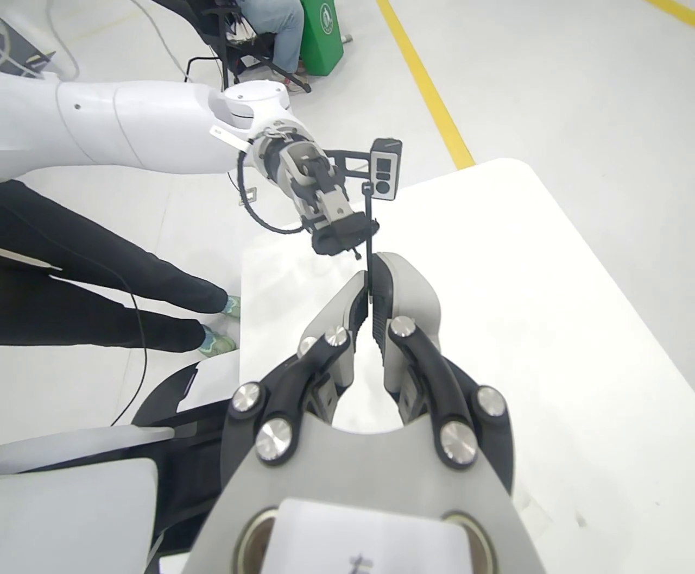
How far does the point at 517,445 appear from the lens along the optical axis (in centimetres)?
30.2

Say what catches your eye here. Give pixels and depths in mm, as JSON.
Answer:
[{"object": "worktop", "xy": [515, 261], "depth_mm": 397}]

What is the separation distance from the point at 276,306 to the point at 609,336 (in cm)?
51.1

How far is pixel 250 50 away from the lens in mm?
1635

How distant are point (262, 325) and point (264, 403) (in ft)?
1.332

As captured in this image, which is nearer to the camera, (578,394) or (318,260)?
(578,394)

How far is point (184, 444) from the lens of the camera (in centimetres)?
61.1

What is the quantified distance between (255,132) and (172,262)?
165.8 centimetres

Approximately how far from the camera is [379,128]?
158.7 cm

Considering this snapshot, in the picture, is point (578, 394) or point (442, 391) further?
point (578, 394)

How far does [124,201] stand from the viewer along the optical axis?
1829 mm

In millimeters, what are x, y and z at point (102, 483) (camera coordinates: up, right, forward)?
(-257, -318, 286)

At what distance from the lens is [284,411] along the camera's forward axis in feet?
0.202

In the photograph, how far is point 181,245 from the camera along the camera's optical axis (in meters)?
1.542

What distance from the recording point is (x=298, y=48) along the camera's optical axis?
1662 millimetres

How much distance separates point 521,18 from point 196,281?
2702 mm

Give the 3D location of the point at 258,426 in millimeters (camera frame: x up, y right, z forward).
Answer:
(-42, -29, 64)

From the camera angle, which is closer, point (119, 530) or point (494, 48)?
point (119, 530)
